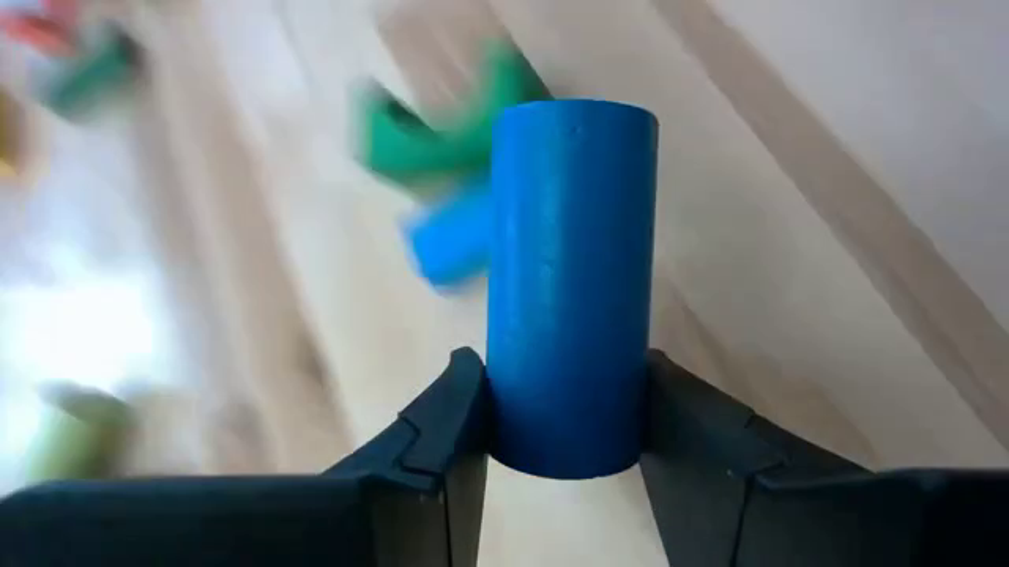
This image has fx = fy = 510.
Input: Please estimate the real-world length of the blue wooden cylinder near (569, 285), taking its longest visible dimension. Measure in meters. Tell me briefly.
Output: Tip to tip, the blue wooden cylinder near (569, 285) measures about 0.062 meters.
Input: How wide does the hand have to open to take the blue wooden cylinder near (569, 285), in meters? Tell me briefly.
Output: The breadth of the blue wooden cylinder near (569, 285) is about 0.028 meters.
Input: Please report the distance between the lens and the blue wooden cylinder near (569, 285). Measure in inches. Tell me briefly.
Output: In this image, the depth of the blue wooden cylinder near (569, 285) is roughly 3.3 inches.
